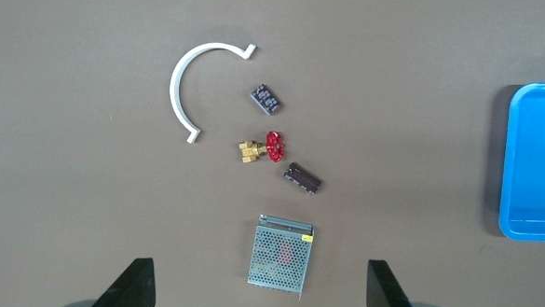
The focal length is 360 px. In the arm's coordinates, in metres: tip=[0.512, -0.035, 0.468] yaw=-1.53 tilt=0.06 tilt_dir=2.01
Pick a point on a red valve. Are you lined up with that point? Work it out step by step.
Red valve: pixel (275, 146)
Where the gripper would land: (292, 148)
Offset right in the picture ≈ -0.028 m
Offset up in the picture ≈ 0.009 m
Picture right, in the arm's axes = (cos(yaw), sin(yaw)) = (cos(-1.53), sin(-1.53)) = (0.041, -0.999)
Picture up, in the arm's axes = (-sin(yaw), cos(yaw)) = (0.999, 0.041)
Move = offset right * picture right + offset up * picture up = -0.028 * (0.041, -0.999) + 0.009 * (0.999, 0.041) = (0.008, 0.028) m
Goal = tip + move = (0.512, -0.035) + (0.008, 0.028) = (0.520, -0.007) m
Length of the move = sqrt(0.008^2 + 0.028^2) = 0.029 m
Lined up (within 0.02 m)? 0.029 >= 0.02, so no
